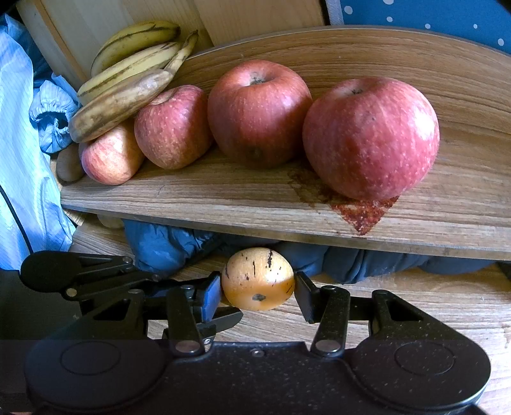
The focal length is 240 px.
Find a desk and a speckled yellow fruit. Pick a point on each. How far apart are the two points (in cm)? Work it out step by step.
Desk: pixel (431, 303), depth ≈ 12.7 cm
Speckled yellow fruit: pixel (257, 278), depth ≈ 12.4 cm
Gap in the image plane ≈ 12.6 cm
Depth gap = 12.7 − 12.4 = 0.3 cm
Distance = √(gap in the image plane² + depth gap²) = √(12.6² + 0.3²) = 12.6 cm
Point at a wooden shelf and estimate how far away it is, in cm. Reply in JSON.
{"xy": [287, 211], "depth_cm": 12.9}
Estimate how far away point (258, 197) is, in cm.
14.0
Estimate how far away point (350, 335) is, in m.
0.133
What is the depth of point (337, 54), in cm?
12.2
